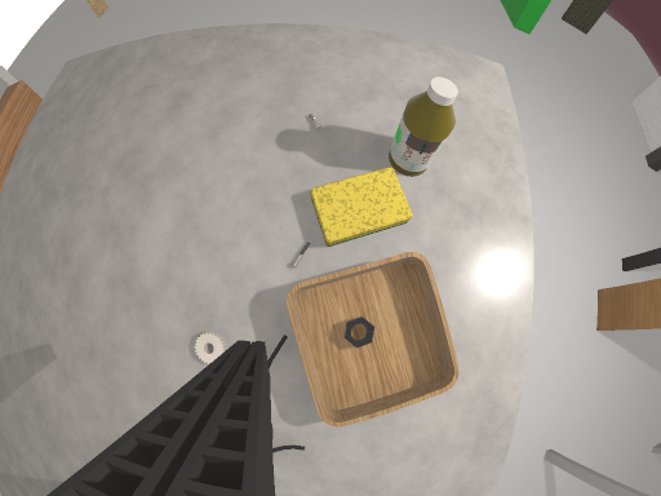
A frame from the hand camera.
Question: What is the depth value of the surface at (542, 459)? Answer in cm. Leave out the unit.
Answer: 81.9

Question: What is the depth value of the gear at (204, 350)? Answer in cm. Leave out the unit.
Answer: 32.0

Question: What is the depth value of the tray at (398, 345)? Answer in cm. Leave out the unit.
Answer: 33.4

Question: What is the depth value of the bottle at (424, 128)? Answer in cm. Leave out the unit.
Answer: 28.2

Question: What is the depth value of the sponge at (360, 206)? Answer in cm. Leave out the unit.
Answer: 34.8

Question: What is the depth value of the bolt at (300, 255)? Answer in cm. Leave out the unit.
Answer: 35.4

